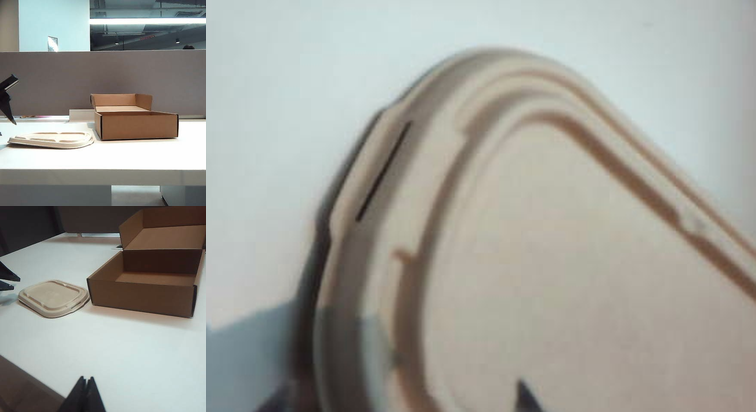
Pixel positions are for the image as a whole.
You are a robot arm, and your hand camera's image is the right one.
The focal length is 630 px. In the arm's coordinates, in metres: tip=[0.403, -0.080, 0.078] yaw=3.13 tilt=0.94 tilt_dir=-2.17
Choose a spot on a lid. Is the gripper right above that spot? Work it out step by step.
Lid: pixel (565, 291)
Where the gripper would land: (299, 378)
Gap right in the picture ≈ 0.067 m
Gap up in the picture ≈ 0.018 m
Picture right, in the arm's axes = (cos(yaw), sin(yaw)) = (cos(3.13), sin(3.13)) = (-1.000, 0.012)
Picture up, in the arm's axes = (-sin(yaw), cos(yaw)) = (-0.012, -1.000)
Move = gap right × picture right + gap up × picture up = 0.067 × (-1.000, 0.012) + 0.018 × (-0.012, -1.000) = (-0.067, -0.017) m
Target = tip + move = (0.403, -0.080) + (-0.067, -0.017) = (0.336, -0.097) m
Distance to move = √((-0.067)² + (-0.017)²) = 0.069 m
Lined up (within 0.02 m)? 0.069 ≥ 0.02, so no
